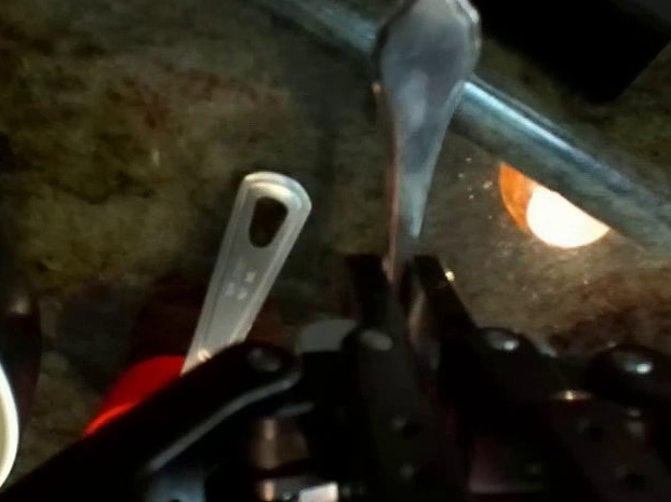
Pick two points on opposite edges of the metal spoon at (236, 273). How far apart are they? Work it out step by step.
True size ≈ 1.6 cm
Edge pixels: (215, 266), (271, 286)
Apparent size = sqrt((271 - 215)^2 + (286 - 266)^2) = 59 px
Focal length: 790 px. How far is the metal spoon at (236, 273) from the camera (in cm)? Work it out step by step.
Distance = focal length * true size / apparent size = 790 * 1.6 / 59 = 21.4 cm
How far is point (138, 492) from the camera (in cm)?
9.3
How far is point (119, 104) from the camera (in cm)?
21.6
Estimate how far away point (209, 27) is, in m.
0.200
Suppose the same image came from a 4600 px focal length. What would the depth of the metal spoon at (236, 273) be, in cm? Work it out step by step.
Distance = focal length * true size / apparent size = 4600 * 1.6 / 59 = 124.7 cm
